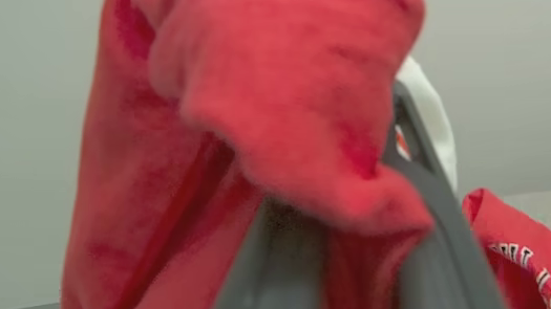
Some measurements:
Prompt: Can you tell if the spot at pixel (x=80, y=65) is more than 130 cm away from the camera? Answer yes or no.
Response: No

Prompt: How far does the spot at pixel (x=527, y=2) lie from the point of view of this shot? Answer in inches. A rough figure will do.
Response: I'd estimate 29 in.

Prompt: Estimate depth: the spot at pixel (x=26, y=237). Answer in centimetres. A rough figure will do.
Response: The camera is 74 cm from the spot at pixel (x=26, y=237).

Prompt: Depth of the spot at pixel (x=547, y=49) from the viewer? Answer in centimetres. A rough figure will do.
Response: Roughly 78 cm.

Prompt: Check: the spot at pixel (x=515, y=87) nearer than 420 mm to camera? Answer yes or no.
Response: No

